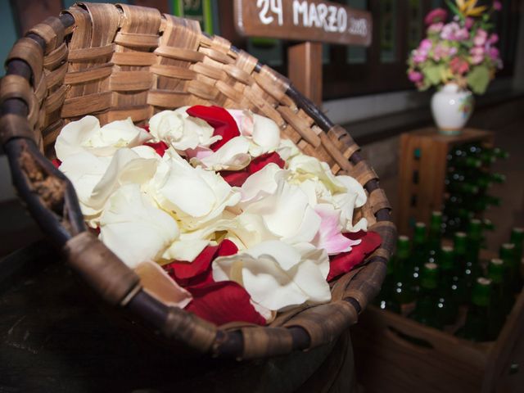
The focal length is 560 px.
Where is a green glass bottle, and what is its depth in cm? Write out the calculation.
Pixel: (498, 298)
Opposite edges: (494, 339), (498, 258)
Size in the image = sqrt((498 - 494)^2 + (339 - 258)^2) = 81 px
Real size ≈ 22.8 cm
Distance from the camera = focal length * real size / size in the image = 560 * 22.8 / 81 = 157.6 cm
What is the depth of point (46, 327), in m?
0.984
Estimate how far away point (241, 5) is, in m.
1.272
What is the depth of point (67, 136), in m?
0.980
